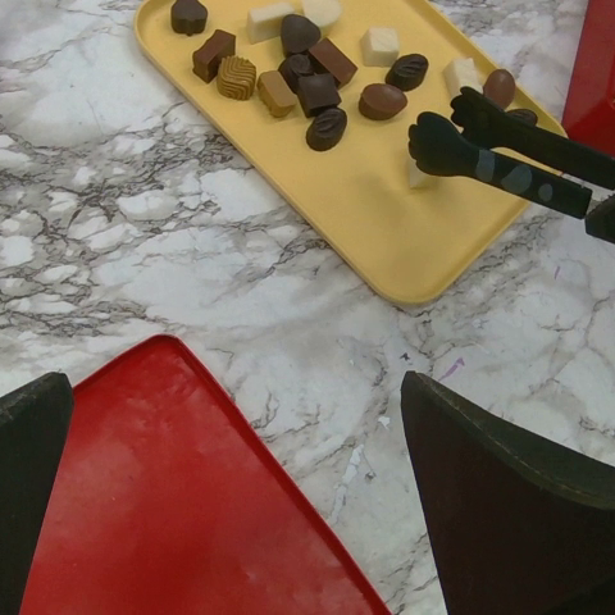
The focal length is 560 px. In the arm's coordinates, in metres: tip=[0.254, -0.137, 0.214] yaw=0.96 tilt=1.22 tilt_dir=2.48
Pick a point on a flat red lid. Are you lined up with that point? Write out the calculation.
Flat red lid: at (187, 513)
Spot straight below the gripper: (198, 454)
Offset right in the image ≈ -0.005 m
Offset up in the image ≈ -0.033 m
Image right, in the arm's axes = (cos(yaw), sin(yaw)) = (cos(0.96), sin(0.96)) = (0.574, 0.819)
Image up, in the arm's axes = (-sin(yaw), cos(yaw)) = (-0.819, 0.574)
Move = offset right × image right + offset up × image up = -0.005 × (0.574, 0.819) + (-0.033) × (-0.819, 0.574) = (0.024, -0.023) m
Goal = tip + move = (0.254, -0.137) + (0.024, -0.023) = (0.278, -0.160) m
Distance to move = √(0.024² + (-0.023)²) = 0.033 m
Lined up (within 0.02 m)? 0.033 ≥ 0.02, so no
